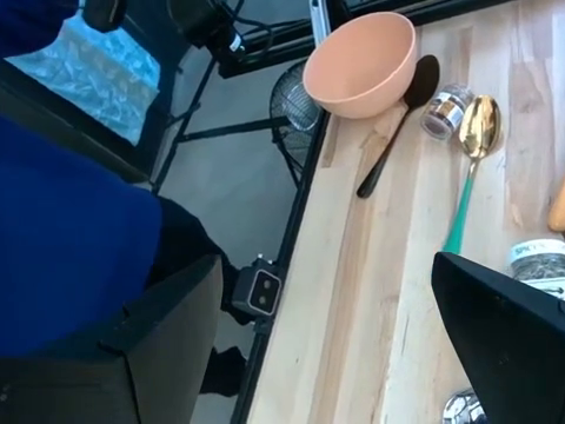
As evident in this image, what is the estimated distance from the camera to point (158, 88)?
2635 mm

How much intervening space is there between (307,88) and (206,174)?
5.573ft

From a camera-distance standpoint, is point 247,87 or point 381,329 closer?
point 381,329

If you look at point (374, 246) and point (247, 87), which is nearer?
point (374, 246)

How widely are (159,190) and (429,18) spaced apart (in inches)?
79.65

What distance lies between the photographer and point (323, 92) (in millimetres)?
508

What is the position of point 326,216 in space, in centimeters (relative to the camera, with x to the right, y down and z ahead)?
(5.5, 0.5, 47.3)

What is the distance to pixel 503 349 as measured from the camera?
0.245 ft

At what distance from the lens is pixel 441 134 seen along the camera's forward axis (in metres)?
0.421

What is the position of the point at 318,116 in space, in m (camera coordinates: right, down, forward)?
(0.054, -0.144, 0.573)

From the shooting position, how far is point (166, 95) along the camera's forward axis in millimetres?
2698

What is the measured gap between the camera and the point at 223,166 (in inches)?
82.04

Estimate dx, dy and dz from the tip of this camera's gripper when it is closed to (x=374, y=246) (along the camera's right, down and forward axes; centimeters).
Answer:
(8.7, 2.0, 30.9)

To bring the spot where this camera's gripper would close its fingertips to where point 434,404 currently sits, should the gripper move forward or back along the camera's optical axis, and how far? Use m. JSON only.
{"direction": "forward", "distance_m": 0.209}

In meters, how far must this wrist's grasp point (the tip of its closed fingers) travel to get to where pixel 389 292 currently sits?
0.299

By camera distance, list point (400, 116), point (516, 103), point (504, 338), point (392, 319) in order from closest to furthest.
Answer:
point (504, 338) → point (392, 319) → point (516, 103) → point (400, 116)

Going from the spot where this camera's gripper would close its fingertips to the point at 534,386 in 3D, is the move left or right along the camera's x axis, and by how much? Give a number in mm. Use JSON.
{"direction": "right", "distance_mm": 30}

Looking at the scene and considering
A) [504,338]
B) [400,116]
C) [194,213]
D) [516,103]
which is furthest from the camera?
[194,213]

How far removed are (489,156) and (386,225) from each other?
0.130 m

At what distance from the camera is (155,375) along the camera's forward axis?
0.226 feet

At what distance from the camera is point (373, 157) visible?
0.477 meters

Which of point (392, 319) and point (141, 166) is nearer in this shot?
point (392, 319)

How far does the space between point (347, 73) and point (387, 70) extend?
0.056 m

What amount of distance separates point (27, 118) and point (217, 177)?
93.5 centimetres

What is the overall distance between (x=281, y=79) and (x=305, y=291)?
96.5 cm

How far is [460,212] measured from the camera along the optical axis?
381mm

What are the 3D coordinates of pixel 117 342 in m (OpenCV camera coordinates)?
(-0.026, 0.021, 0.062)
